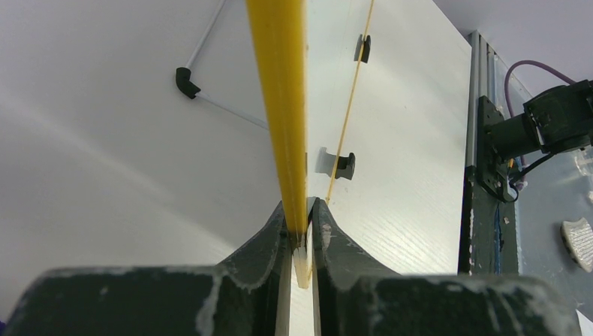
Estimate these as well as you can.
Q: distance camera the spot at pixel (129,86)
A: 230 mm
B: 128 mm
A: A: 230 mm
Q: The spot at pixel (389,33) vs the spot at pixel (218,119): is the first one farther from the camera?
A: Yes
B: No
A: A: Yes
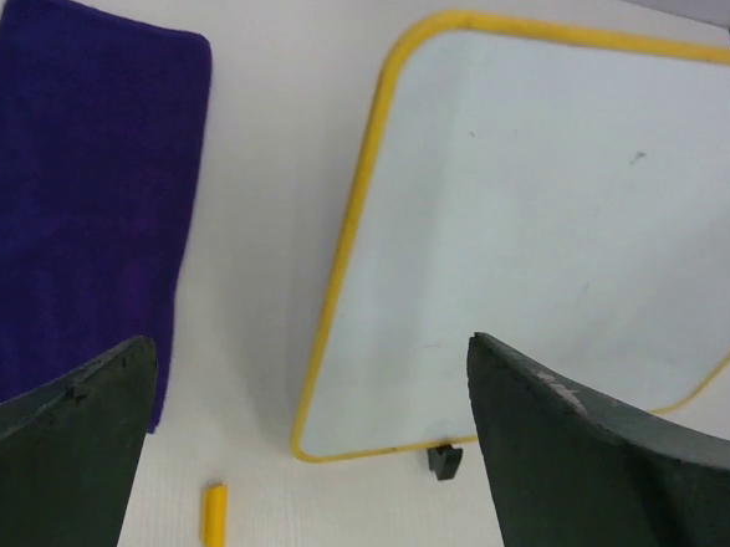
Q: distance camera the spot at pixel (611,522)
A: 111 mm
B: 79 mm
A: B: 79 mm
Q: The spot at pixel (87,333) vs the spot at pixel (86,423): is the first one farther from the camera?
A: Yes
B: No
A: A: Yes
